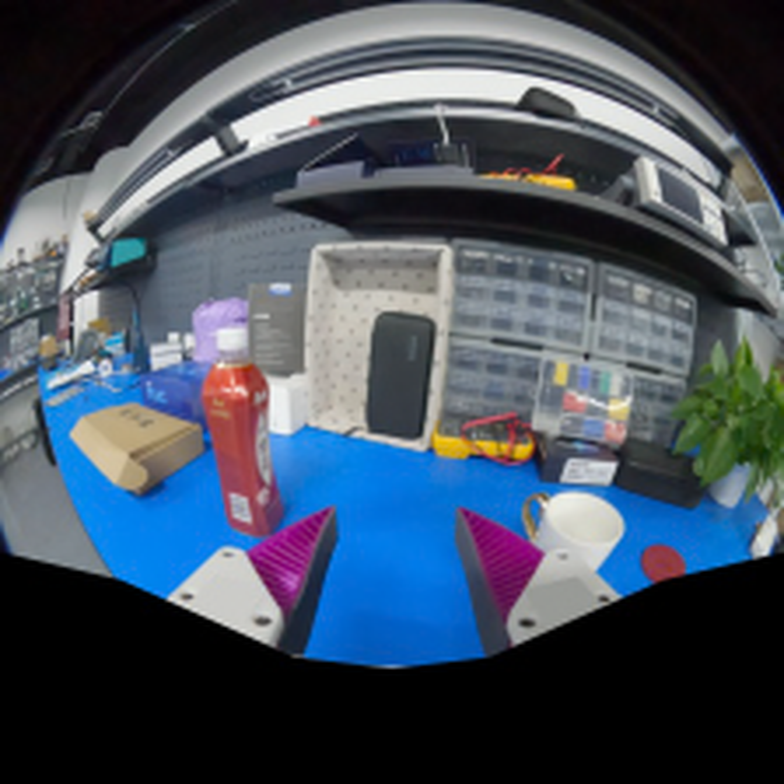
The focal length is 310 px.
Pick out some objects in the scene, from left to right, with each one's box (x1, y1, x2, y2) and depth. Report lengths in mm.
purple plastic bag: [192, 298, 248, 364], 637 mm
red bottle: [203, 329, 284, 536], 237 mm
gray box: [248, 284, 308, 378], 594 mm
beige fabric storage bin: [304, 242, 455, 452], 580 mm
black power bank: [368, 312, 434, 438], 499 mm
gray box: [438, 336, 542, 438], 568 mm
gray box: [452, 242, 595, 354], 515 mm
white mug: [522, 490, 626, 570], 249 mm
small black box: [536, 434, 620, 486], 424 mm

